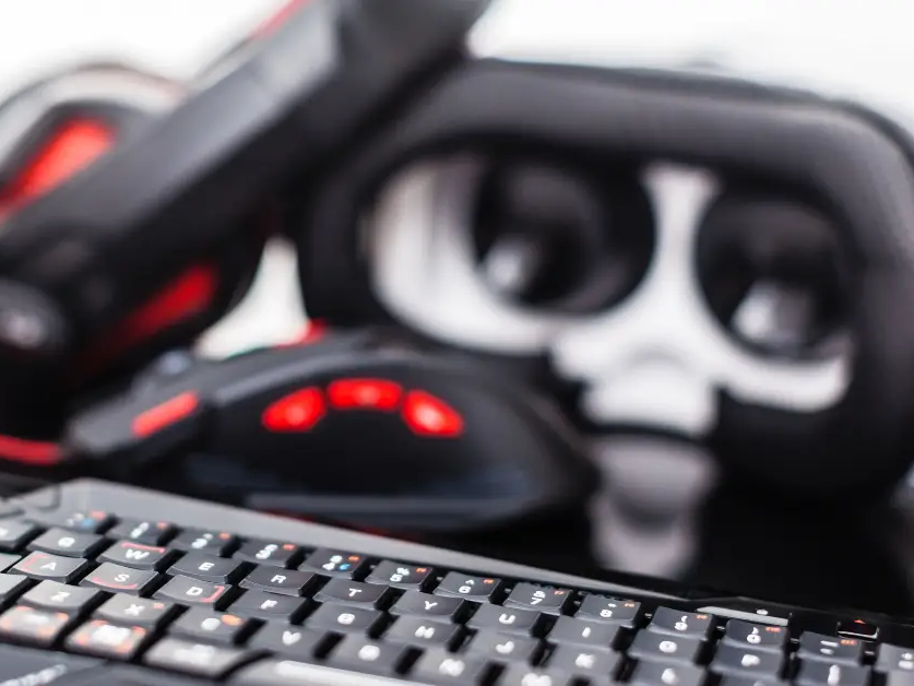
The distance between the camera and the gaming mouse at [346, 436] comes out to 15.3 inches.
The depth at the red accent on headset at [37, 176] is 17.7 inches.
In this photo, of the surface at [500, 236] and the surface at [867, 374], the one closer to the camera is the surface at [867, 374].
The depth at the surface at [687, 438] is 17.4 inches.
